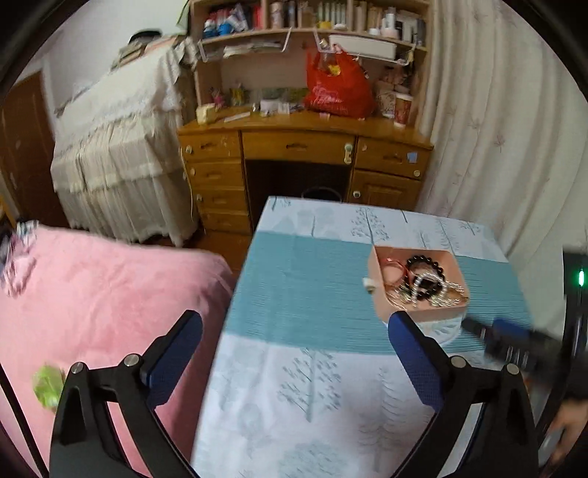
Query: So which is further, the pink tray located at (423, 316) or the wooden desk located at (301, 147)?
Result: wooden desk
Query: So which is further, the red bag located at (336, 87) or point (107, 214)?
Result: point (107, 214)
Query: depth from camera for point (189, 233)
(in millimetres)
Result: 1305
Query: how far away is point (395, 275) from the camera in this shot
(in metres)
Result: 0.39
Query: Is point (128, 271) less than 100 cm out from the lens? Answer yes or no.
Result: Yes
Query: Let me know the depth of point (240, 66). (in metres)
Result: 1.04
